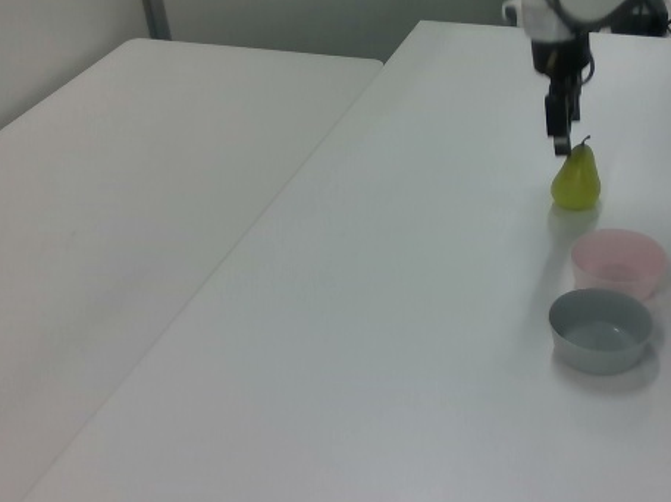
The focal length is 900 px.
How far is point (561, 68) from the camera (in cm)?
115.9
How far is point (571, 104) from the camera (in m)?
1.19
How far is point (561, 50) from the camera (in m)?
1.14
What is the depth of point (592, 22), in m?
1.00
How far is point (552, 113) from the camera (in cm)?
116.8
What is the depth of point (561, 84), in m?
1.17
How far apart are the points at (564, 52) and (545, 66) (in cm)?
3.4
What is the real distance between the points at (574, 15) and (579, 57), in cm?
16.1
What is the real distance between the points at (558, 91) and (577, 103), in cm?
11.5
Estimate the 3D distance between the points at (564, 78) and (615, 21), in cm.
17.3
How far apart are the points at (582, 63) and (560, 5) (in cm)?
16.8
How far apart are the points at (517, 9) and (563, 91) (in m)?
0.12
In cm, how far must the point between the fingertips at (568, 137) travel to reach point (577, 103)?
5.3
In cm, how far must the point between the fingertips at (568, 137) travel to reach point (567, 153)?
5.8
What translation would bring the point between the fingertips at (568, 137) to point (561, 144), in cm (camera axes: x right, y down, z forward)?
-2.2, 1.8, -5.5
